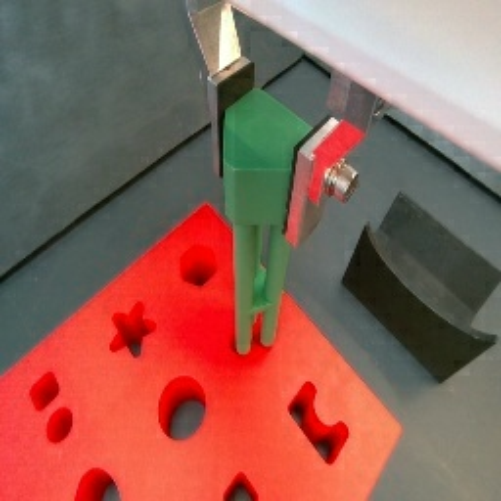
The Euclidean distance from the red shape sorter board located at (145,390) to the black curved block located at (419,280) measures eleven inches.
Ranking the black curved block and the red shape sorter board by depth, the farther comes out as the black curved block.
